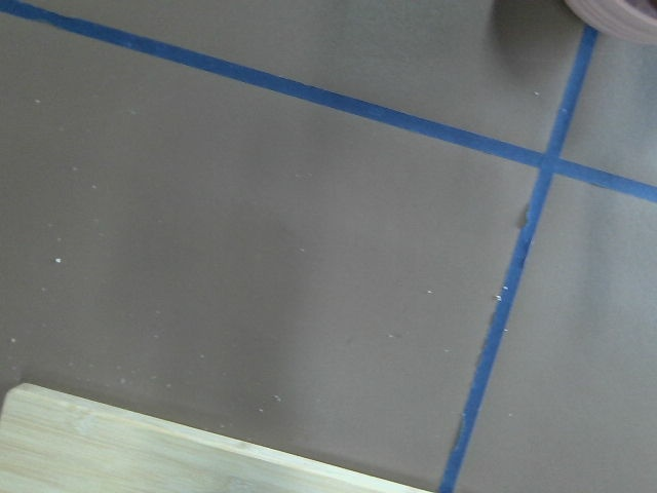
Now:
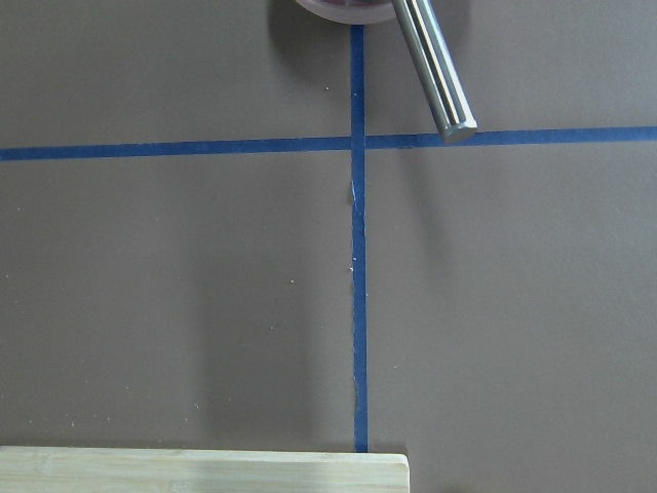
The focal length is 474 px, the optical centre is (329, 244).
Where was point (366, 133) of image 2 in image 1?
[562, 155]
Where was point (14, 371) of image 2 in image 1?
[69, 299]
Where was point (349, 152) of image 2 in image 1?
[536, 170]
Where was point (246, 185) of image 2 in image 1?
[412, 170]
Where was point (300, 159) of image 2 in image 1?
[480, 161]
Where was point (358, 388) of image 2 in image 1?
[464, 427]
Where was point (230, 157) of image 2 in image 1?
[403, 133]
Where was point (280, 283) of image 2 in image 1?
[415, 291]
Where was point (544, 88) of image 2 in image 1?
out of view
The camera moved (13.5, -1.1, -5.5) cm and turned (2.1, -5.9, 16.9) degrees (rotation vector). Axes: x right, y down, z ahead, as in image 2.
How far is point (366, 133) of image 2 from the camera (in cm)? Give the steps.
In image 1: (562, 155)
Lens distortion: small
With the camera's turn undone = (562, 155) rotated by (-2.1, 5.9, -16.9) degrees = (587, 94)
Disparity in x = 587 - 366 = 221 px
Pixels from centre = 587 - 329 = 258 px
Depth = (focal length · move right - pixels from centre · move ahead) / disparity = (474 · 13.5 - 258 · (-5.5)) / 221 = (6399 - (-1419)) / 221 = 7818 / 221 = 35.4 cm
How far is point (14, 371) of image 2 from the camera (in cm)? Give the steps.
In image 1: (69, 299)
Lens distortion: small
With the camera's turn undone = (69, 299) rotated by (-2.1, 5.9, -16.9) degrees = (155, 377)
Disparity in x = 155 - 14 = 141 px
Pixels from centre = 155 - 329 = -174 px
Depth = (focal length · move right - pixels from centre · move ahead) / disparity = (474 · 13.5 - (-174) · (-5.5)) / 141 = (6399 - 957) / 141 = 5442 / 141 = 38.6 cm
